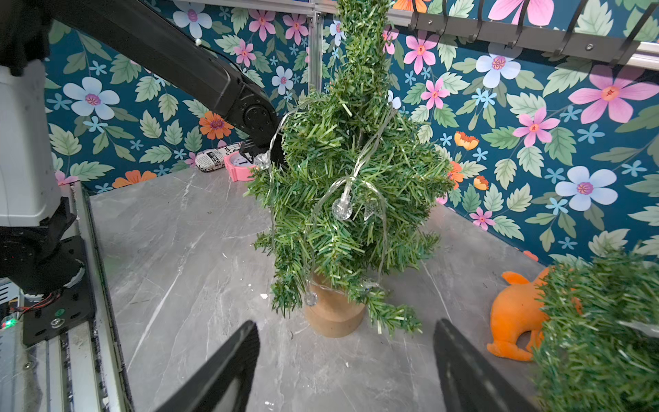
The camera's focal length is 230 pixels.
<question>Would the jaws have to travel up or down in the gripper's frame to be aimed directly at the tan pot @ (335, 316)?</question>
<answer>down</answer>
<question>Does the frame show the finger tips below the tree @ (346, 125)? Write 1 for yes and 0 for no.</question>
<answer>1</answer>
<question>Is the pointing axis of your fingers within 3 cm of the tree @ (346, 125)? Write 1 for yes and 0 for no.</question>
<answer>0</answer>
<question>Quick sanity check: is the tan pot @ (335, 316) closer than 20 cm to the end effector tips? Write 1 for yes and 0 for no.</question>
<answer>0</answer>
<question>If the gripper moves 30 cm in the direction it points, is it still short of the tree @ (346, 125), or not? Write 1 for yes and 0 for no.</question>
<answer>0</answer>
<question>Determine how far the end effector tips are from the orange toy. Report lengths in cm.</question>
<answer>42.6 cm</answer>
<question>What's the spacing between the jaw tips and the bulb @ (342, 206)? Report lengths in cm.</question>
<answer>10.7 cm</answer>
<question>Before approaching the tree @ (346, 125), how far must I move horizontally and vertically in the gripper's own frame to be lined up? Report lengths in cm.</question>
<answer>right 0.4 cm; up 5.3 cm</answer>
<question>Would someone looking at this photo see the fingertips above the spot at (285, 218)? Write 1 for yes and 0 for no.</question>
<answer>0</answer>
